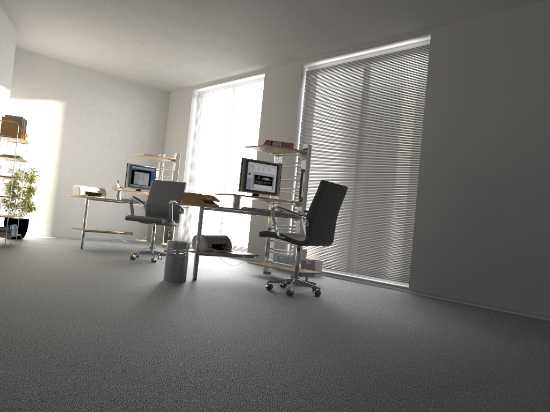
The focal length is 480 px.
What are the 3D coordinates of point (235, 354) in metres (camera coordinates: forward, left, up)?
(2.26, 0.19, -0.70)

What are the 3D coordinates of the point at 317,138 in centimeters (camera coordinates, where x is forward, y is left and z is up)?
(661, -59, 94)

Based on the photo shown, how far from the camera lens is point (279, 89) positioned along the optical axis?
7.15 metres

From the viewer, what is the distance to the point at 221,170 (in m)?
8.32

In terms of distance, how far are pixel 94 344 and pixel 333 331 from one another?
141 cm

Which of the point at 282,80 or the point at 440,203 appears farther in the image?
the point at 282,80

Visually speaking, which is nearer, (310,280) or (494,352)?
(494,352)

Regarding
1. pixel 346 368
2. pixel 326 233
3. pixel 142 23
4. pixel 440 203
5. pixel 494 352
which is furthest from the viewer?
pixel 142 23

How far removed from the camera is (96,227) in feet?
28.1

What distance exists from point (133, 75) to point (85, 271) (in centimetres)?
500

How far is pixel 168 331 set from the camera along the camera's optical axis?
8.39 feet

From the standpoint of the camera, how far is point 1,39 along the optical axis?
20.2 feet

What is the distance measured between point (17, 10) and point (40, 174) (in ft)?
9.03

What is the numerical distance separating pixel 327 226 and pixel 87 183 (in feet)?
18.1

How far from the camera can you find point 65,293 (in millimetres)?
3329

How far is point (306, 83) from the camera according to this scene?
685 centimetres

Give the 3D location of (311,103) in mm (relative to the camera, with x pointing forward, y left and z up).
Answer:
(6737, -513, 1447)

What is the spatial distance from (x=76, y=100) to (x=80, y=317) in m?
6.48

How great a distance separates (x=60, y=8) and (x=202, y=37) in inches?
68.8

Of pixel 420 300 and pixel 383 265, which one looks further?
pixel 383 265

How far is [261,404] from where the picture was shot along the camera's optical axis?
1.68m

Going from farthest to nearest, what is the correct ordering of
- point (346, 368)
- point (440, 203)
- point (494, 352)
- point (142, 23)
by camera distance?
point (142, 23) → point (440, 203) → point (494, 352) → point (346, 368)

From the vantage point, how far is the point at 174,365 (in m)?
2.01
